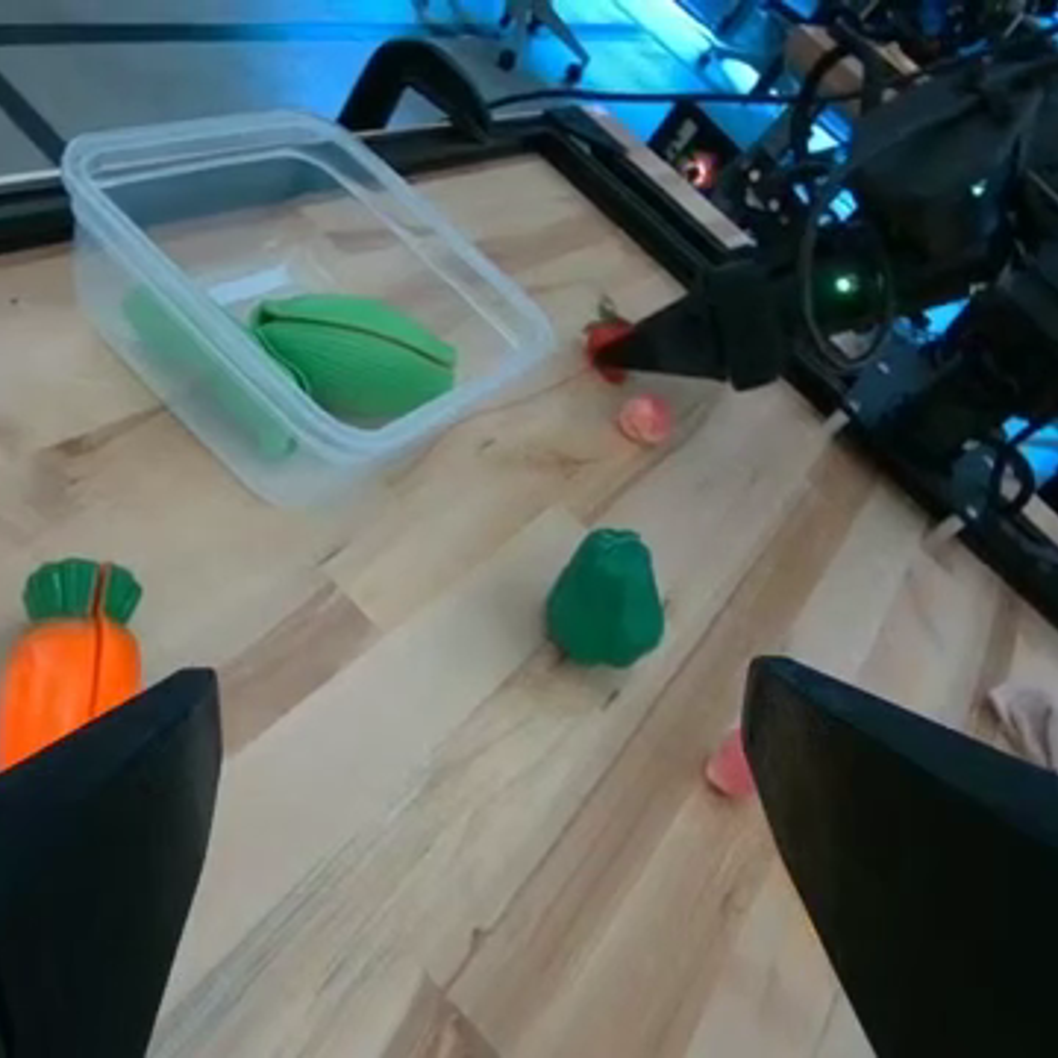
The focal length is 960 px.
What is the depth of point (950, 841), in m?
0.072
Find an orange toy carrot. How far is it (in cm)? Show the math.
Position in the image: (72, 674)
Edge pixels: (9, 661), (138, 673)
Span in the image = √((138 - 9)² + (673 - 661)²) = 130 px
True span ≈ 3.5 cm
Depth = focal length · true span / span in the image = 960 · 3.5 / 130 = 25.8 cm
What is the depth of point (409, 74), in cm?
65.3
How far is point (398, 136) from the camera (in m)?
0.621
